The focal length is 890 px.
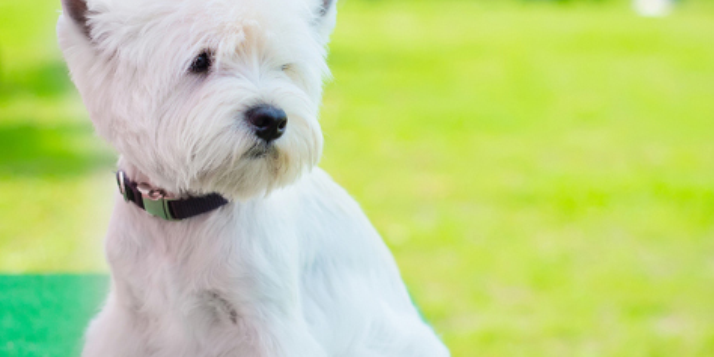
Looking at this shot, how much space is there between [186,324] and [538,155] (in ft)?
20.1

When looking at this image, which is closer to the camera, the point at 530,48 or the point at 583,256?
the point at 583,256

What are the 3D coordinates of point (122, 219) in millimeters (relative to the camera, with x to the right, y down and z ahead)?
(-551, 96, 2099)

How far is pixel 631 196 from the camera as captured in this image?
6.83 m

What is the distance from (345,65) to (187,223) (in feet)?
29.2

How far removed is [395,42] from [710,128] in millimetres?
4887

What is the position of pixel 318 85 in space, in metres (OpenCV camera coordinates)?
(-0.09, -0.21, 2.04)

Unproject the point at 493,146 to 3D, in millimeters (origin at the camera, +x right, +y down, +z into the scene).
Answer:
(1228, -286, 8043)

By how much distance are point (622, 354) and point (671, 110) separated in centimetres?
537

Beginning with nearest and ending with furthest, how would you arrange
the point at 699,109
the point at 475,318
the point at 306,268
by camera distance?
the point at 306,268 < the point at 475,318 < the point at 699,109

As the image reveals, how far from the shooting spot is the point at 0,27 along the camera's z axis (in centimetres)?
1247

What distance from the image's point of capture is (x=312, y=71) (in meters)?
2.00

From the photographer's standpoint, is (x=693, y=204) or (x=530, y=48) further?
(x=530, y=48)

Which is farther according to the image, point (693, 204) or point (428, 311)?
point (693, 204)

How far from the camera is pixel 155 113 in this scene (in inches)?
74.2

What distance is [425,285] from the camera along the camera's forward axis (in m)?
5.35

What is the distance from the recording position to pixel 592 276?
5490 mm

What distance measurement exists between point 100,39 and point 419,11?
13826 millimetres

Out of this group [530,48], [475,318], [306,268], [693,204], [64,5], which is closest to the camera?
[64,5]

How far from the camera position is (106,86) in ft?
6.34

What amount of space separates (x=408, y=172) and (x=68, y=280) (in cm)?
403

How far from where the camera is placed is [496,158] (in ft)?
25.3

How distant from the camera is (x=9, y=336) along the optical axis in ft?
9.88
